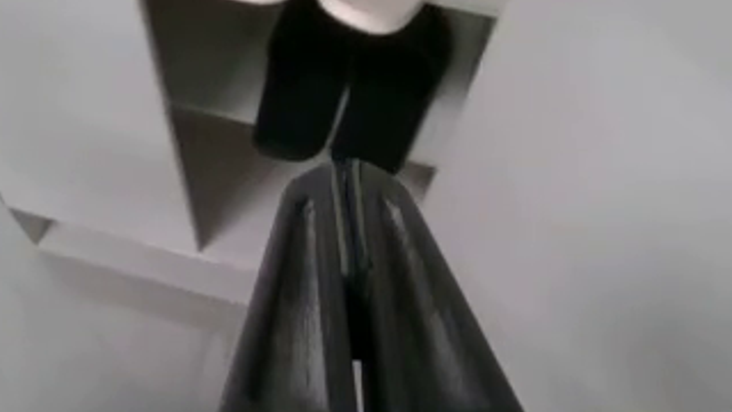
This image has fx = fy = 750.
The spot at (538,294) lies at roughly 62 centimetres from the camera.
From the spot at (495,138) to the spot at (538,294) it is 13 centimetres.
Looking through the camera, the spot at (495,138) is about 57 centimetres away.
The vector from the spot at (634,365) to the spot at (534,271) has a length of 11 centimetres.
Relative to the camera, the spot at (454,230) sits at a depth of 70 centimetres.
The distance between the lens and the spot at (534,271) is 61 centimetres.
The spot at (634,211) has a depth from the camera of 47 centimetres.
